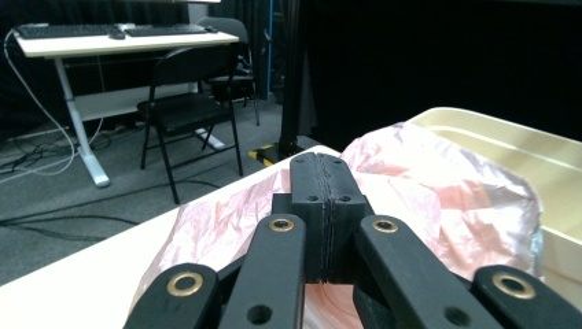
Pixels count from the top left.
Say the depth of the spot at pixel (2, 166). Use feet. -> Looks like 5.6 feet.
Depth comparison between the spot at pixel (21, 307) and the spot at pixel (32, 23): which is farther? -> The spot at pixel (32, 23), I'd say.
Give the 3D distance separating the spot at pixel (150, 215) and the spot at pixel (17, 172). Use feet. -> My estimate is 3.1 feet.
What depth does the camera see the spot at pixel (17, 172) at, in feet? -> About 5.6 feet from the camera.
